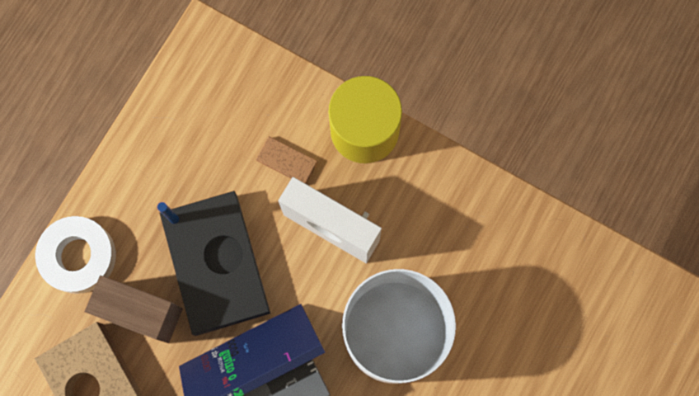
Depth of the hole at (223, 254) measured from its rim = 1.0 centimetres
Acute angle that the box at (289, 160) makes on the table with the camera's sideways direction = 27°
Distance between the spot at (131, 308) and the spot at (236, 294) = 9.3 centimetres
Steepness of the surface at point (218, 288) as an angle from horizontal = 0°
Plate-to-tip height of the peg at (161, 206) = 6.1 centimetres
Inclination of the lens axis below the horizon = 79°
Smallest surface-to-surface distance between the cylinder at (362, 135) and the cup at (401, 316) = 11.0 centimetres
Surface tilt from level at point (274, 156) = 0°
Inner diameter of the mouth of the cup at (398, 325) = 8.8 centimetres
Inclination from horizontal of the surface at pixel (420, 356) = 0°
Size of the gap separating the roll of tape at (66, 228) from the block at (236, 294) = 4.9 centimetres
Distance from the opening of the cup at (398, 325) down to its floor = 7.9 centimetres
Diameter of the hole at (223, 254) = 3.5 centimetres
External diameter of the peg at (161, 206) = 0.8 centimetres
